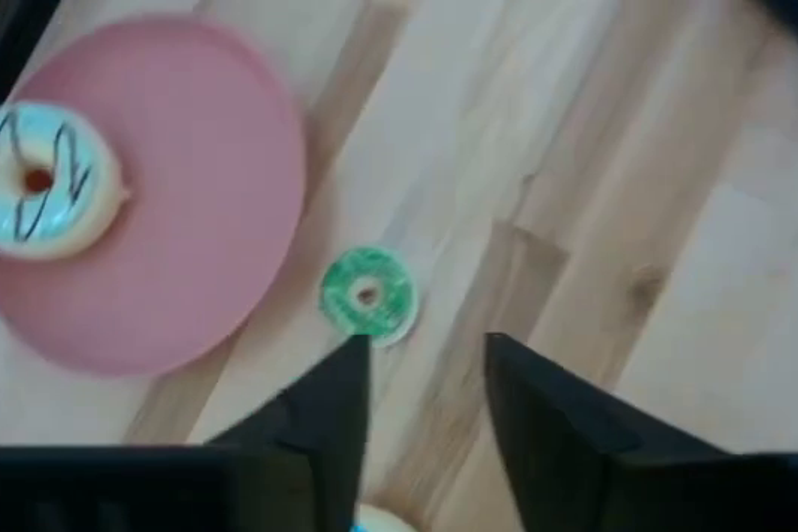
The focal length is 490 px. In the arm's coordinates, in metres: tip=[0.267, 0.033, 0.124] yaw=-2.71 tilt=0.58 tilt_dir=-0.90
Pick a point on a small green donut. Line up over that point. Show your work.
Small green donut: at (365, 293)
Spot straight below the gripper: (451, 371)
Error right in the picture ≈ -0.039 m
Error up in the picture ≈ 0.037 m
Picture right, in the arm's axes = (cos(yaw), sin(yaw)) = (cos(-2.71), sin(-2.71)) = (-0.908, -0.418)
Picture up, in the arm's axes = (-sin(yaw), cos(yaw)) = (0.418, -0.908)
Move = error right × picture right + error up × picture up = -0.039 × (-0.908, -0.418) + 0.037 × (0.418, -0.908) = (0.051, -0.017) m
New position = tip + move = (0.267, 0.033) + (0.051, -0.017) = (0.318, 0.016) m
Length of the move = √(0.051² + (-0.017)²) = 0.054 m
Lined up before moving (within 0.02 m)? 0.054 ≥ 0.02, so no
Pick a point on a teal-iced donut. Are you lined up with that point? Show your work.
Teal-iced donut: at (35, 177)
Spot straight below the gripper: (451, 371)
Error right in the picture ≈ -0.217 m
Error up in the picture ≈ 0.101 m
Picture right, in the arm's axes = (cos(yaw), sin(yaw)) = (cos(-2.71), sin(-2.71)) = (-0.908, -0.418)
Picture up, in the arm's axes = (-sin(yaw), cos(yaw)) = (0.418, -0.908)
Move = error right × picture right + error up × picture up = -0.217 × (-0.908, -0.418) + 0.101 × (0.418, -0.908) = (0.239, -0.001) m
New position = tip + move = (0.267, 0.033) + (0.239, -0.001) = (0.506, 0.032) m
Length of the move = √(0.239² + (-0.001)²) = 0.239 m
Lined up (within 0.02 m)? 0.239 ≥ 0.02, so no
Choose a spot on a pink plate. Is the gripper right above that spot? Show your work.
Pink plate: at (175, 256)
Spot straight below the gripper: (451, 371)
Error right in the picture ≈ -0.149 m
Error up in the picture ≈ 0.062 m
Picture right, in the arm's axes = (cos(yaw), sin(yaw)) = (cos(-2.71), sin(-2.71)) = (-0.908, -0.418)
Picture up, in the arm's axes = (-sin(yaw), cos(yaw)) = (0.418, -0.908)
Move = error right × picture right + error up × picture up = -0.149 × (-0.908, -0.418) + 0.062 × (0.418, -0.908) = (0.161, 0.006) m
New position = tip + move = (0.267, 0.033) + (0.161, 0.006) = (0.428, 0.039) m
Length of the move = √(0.161² + 0.006²) = 0.161 m
Lined up (within 0.02 m)? 0.161 ≥ 0.02, so no
